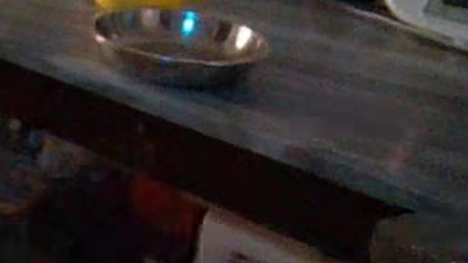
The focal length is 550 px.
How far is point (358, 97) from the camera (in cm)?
46.8
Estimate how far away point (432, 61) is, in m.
0.591
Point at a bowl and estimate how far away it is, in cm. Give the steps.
Location: (191, 48)
Edge pixels: (100, 45), (267, 52)
Size in the image = √((267 − 100)² + (52 − 45)²) = 167 px
True size ≈ 13.8 cm
Depth = focal length × true size ÷ size in the image = 550 × 13.8 ÷ 167 = 45.4 cm
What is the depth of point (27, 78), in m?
0.492
